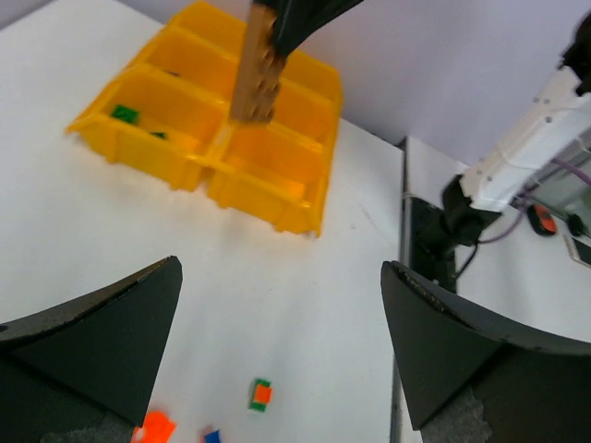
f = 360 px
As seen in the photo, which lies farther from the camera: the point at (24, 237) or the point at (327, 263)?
The point at (327, 263)

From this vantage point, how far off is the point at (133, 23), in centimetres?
65.2 cm

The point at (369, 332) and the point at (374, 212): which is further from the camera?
The point at (374, 212)

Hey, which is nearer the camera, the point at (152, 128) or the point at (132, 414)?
The point at (132, 414)

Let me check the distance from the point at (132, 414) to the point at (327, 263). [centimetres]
44.0 cm

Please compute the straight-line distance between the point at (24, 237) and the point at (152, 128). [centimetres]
23.1 cm

